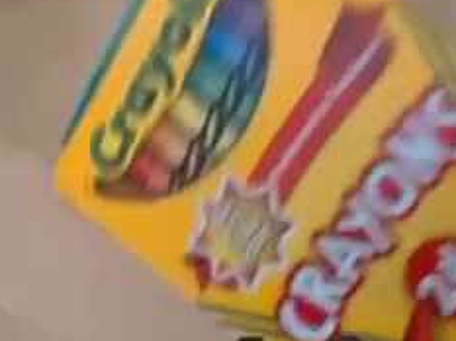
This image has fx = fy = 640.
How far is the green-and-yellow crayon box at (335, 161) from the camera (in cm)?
11.9
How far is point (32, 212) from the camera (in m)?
0.179
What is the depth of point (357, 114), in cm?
11.5
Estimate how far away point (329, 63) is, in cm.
11.6
